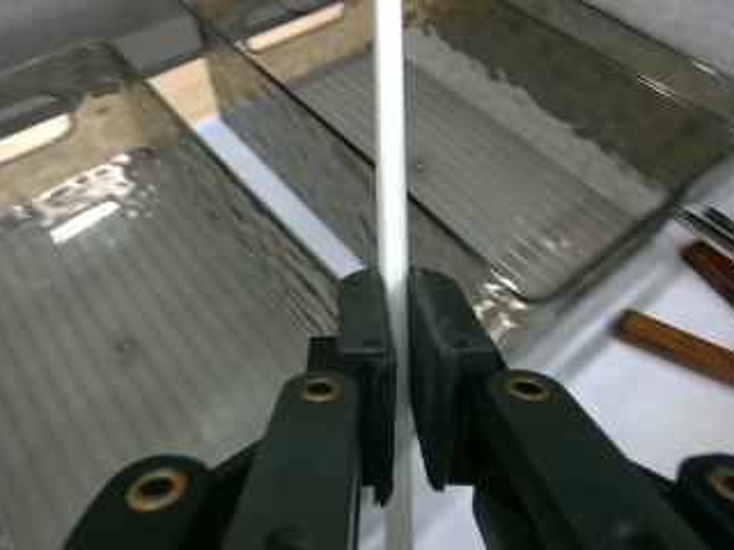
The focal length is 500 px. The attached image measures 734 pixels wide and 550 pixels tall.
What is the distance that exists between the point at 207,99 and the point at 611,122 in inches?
10.48

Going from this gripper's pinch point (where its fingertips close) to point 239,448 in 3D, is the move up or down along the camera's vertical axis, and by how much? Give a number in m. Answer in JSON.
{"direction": "down", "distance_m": 0.070}

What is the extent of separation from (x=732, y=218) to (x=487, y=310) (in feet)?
0.689

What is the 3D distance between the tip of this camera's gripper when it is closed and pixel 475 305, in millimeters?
98

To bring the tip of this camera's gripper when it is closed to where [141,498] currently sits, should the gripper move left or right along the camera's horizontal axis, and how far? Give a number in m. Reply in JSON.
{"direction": "left", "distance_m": 0.033}

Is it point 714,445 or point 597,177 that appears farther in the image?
point 597,177

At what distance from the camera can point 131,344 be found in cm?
24.2

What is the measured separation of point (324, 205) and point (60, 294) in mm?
148

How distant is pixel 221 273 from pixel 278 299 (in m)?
0.037

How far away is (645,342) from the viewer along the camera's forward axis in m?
0.248

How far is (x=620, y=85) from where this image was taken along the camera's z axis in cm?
26.3

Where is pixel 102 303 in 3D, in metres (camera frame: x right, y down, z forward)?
(-0.139, 0.015, 0.254)

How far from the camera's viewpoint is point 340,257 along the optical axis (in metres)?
0.279

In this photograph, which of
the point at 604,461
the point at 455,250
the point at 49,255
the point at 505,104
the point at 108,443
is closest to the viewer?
the point at 604,461

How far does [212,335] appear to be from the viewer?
9.70 inches

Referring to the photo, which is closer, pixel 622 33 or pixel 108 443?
pixel 108 443

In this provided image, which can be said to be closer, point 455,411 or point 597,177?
point 455,411

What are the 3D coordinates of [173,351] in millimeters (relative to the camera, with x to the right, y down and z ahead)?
(-95, 38, 241)

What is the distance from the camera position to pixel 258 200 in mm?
200

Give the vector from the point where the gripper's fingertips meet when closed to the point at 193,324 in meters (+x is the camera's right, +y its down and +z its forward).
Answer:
(-0.095, 0.019, 0.137)

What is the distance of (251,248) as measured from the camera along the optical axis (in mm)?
245

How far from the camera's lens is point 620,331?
253 mm

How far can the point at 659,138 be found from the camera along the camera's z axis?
0.261 meters

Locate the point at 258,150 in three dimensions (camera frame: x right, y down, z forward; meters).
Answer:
(-0.069, -0.079, 0.312)

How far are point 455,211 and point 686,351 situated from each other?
0.138 m

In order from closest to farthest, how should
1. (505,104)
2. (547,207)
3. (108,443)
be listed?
(108,443), (547,207), (505,104)

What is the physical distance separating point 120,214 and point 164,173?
3.8cm
